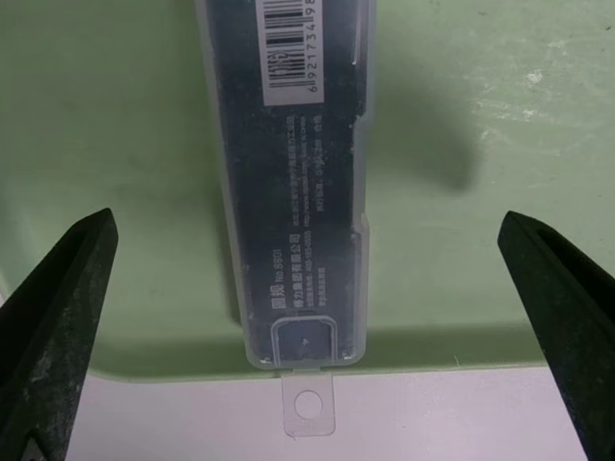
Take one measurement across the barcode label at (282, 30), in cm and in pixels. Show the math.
Actual span ≈ 1.3 cm
Edge pixels: (258, 32), (322, 28)
Span in pixels = √((322 - 258)² + (32 - 28)²) = 64 px
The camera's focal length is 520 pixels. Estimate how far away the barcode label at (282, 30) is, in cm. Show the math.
Depth = focal length × actual span / span in pixels = 520 × 1.3 / 64 = 10.6 cm
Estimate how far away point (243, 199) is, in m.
0.125
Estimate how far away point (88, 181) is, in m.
0.139
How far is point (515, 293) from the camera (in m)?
0.159
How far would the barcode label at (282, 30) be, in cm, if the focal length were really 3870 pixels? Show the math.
Depth = focal length × actual span / span in pixels = 3870 × 1.3 / 64 = 78.6 cm
